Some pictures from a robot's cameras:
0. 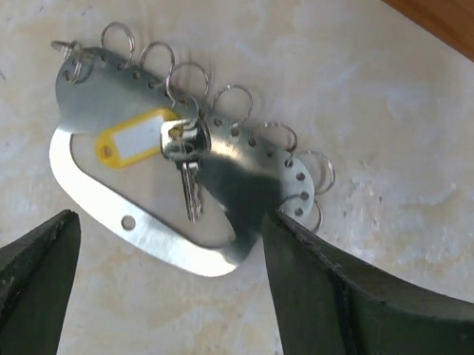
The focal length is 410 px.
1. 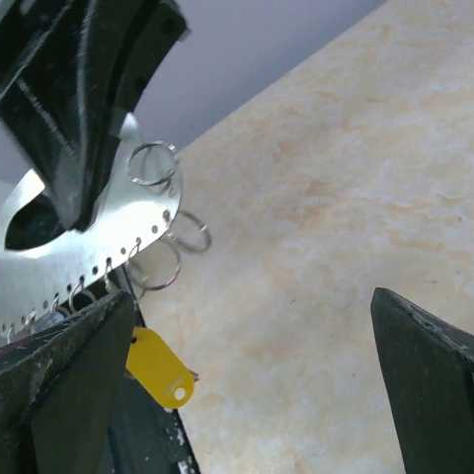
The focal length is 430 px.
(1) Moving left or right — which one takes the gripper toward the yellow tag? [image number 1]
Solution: left
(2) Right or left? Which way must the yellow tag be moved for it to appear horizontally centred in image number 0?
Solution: right
